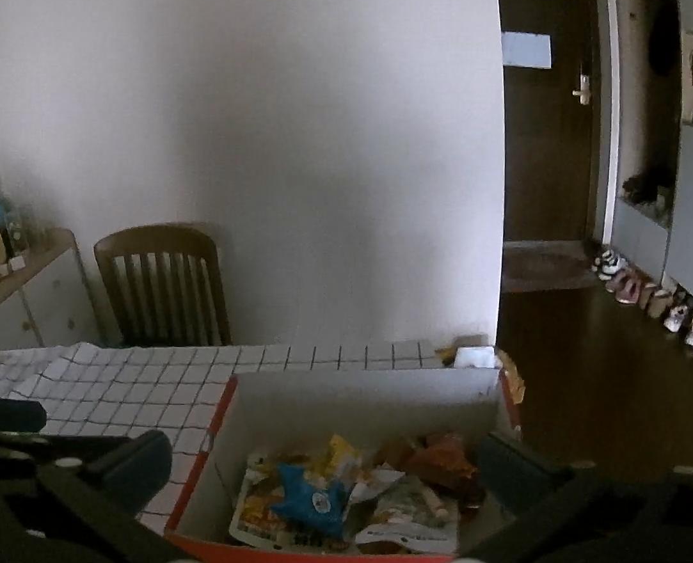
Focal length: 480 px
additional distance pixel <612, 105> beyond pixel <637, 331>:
37 cm
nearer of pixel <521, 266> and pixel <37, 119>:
Pixel <37, 119>
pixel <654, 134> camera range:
234 cm
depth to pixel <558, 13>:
233 cm
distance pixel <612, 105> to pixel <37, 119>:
279 cm
